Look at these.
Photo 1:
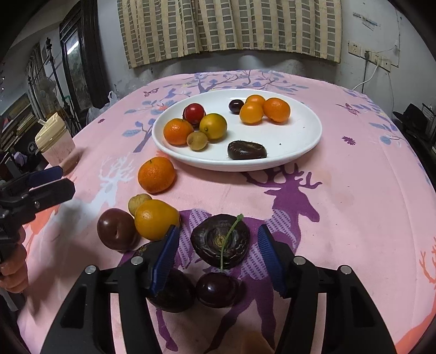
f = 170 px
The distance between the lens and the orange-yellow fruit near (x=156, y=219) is 13.1cm.
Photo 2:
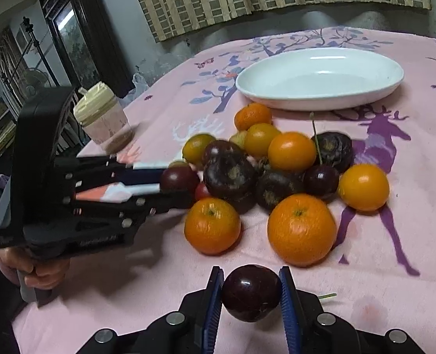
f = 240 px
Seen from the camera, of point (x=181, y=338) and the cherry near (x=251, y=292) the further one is the cherry near (x=251, y=292).
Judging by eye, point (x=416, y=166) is 16.1cm from the camera.
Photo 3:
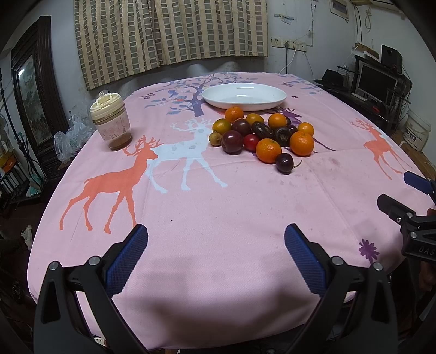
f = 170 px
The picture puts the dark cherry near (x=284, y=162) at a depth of 22.8cm.
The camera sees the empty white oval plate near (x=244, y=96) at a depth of 50.2cm.
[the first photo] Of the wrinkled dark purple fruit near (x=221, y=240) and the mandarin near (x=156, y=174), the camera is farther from the mandarin.
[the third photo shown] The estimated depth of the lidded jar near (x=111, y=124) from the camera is 29.1cm.
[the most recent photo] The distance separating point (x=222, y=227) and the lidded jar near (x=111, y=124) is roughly 30.3cm.
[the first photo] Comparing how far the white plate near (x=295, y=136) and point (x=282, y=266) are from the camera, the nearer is point (x=282, y=266).
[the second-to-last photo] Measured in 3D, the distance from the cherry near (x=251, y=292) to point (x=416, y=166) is 18.4cm.
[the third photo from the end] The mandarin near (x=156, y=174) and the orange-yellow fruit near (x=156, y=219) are 5.7cm apart.
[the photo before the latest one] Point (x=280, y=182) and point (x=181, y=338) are 13.1cm apart.
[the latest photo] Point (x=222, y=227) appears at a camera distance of 18.7cm.
